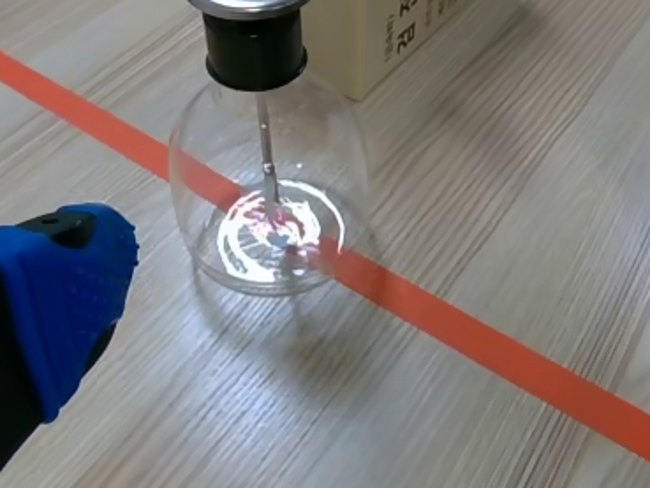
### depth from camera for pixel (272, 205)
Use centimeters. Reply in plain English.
Pixel (272, 205) is at a depth of 30.4 centimeters.

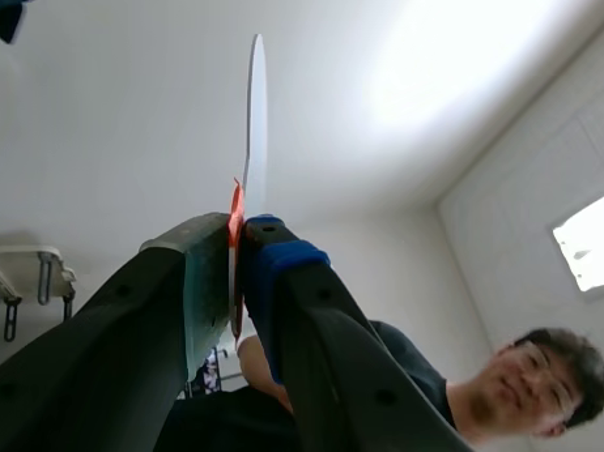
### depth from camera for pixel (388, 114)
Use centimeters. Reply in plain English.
Pixel (388, 114) is at a depth of 176.0 centimeters.

